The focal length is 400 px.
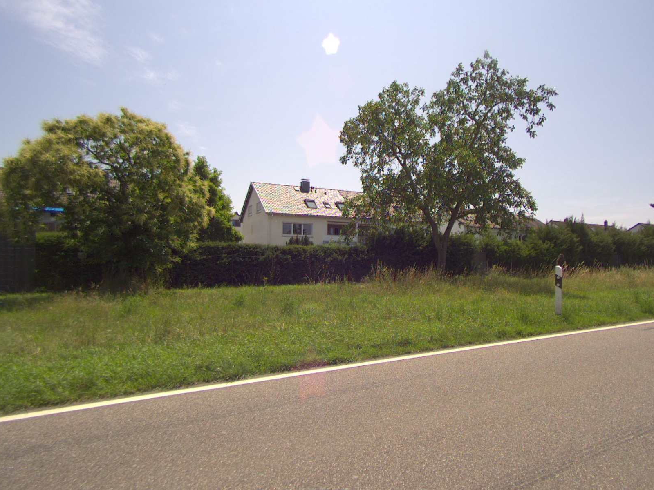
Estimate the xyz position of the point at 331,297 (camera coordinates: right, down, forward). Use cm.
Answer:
(12, 132, 1046)

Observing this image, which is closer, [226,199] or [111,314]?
[111,314]

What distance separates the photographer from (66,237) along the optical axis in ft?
41.6

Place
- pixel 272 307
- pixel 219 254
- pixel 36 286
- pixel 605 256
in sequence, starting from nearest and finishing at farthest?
1. pixel 272 307
2. pixel 36 286
3. pixel 219 254
4. pixel 605 256

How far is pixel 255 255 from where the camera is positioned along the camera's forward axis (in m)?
17.9

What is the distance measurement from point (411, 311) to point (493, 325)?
1.67 m

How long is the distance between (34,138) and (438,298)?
10957 mm

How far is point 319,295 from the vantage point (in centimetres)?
1089

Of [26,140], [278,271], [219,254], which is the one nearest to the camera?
[26,140]

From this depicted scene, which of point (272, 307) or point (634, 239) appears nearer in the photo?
point (272, 307)

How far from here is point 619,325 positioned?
27.6 feet

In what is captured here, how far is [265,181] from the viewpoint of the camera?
5256 cm

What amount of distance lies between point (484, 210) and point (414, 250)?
4332 mm

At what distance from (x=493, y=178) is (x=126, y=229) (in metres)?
14.6

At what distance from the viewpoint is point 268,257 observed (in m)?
18.1

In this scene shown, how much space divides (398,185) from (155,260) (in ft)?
35.9

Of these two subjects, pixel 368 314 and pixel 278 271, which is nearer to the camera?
pixel 368 314

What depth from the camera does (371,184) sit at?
2209 centimetres

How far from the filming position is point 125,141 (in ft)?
37.7

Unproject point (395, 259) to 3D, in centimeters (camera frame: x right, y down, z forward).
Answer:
(361, 71, 2129)

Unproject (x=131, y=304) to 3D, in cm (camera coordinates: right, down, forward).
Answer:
(-401, 117, 831)

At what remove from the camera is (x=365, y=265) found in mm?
20463

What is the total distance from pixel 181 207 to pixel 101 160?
8.61ft
